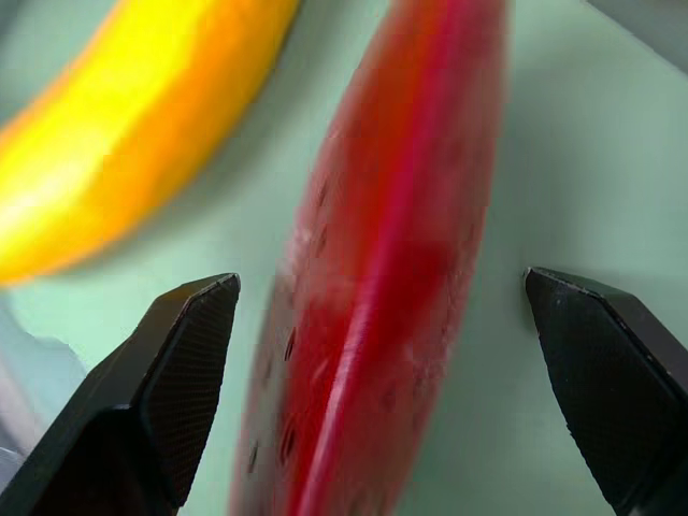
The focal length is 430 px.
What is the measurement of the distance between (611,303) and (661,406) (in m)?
0.02

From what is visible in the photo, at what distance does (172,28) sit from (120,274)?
77 mm

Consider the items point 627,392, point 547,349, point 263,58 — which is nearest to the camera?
point 627,392

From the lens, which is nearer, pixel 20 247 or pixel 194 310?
pixel 194 310

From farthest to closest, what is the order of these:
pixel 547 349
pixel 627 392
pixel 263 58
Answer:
pixel 263 58 > pixel 547 349 > pixel 627 392

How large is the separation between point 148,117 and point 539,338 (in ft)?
0.36

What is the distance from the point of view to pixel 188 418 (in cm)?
7.1

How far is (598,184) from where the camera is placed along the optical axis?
104mm

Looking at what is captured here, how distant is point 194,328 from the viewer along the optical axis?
7.3 centimetres

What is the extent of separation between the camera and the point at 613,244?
10.2 centimetres

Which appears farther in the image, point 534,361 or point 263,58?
point 263,58

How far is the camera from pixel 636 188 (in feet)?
0.34

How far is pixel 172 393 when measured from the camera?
0.212 feet

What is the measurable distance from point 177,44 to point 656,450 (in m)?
0.13

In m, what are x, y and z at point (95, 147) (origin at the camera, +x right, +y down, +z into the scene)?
(-0.062, -0.028, 0.106)

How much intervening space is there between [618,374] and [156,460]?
0.239 ft

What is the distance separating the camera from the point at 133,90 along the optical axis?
10.6cm

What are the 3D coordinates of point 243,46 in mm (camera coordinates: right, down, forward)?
(-26, -57, 115)

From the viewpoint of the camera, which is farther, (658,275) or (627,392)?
(658,275)

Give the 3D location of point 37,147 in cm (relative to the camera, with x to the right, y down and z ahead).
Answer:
(-7.7, -2.8, 10.6)

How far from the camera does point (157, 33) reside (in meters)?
0.10

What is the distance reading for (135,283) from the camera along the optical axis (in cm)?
13.6

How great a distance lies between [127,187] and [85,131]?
1.6cm
